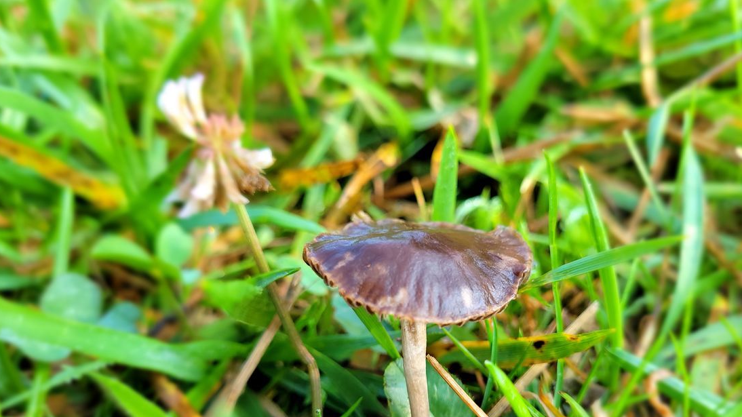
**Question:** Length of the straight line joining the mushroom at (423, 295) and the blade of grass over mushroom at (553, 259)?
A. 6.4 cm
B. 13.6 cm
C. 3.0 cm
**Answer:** C.

